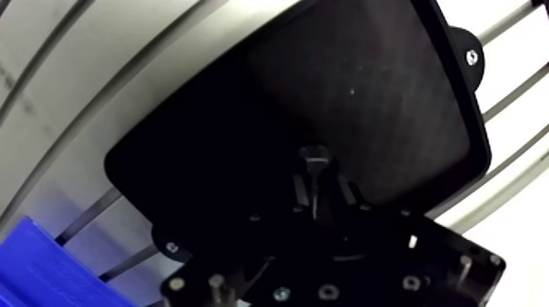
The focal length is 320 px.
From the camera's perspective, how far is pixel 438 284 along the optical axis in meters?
0.088

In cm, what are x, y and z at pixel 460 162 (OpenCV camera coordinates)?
(13.1, 0.4, 17.8)

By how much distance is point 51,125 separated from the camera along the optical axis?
0.169m

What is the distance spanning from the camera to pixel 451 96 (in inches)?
6.28

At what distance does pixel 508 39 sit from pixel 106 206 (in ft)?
0.975

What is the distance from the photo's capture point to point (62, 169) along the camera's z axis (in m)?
0.183

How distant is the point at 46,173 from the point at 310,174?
0.179 m

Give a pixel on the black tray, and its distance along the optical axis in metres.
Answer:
(368, 99), 0.161 metres

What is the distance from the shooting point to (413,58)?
0.151 metres

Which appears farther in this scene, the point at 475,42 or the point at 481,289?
the point at 475,42

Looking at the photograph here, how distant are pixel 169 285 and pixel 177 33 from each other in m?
0.124

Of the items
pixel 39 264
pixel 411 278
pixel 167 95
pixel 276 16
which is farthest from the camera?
pixel 39 264

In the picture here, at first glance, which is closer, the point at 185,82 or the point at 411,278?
the point at 411,278

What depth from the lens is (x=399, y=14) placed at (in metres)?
0.140

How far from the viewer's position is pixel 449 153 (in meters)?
0.176

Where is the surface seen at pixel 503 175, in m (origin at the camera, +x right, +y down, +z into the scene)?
(0.188, 0.014, 0.192)

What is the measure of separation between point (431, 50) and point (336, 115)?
0.067 metres

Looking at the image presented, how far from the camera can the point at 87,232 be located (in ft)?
0.682
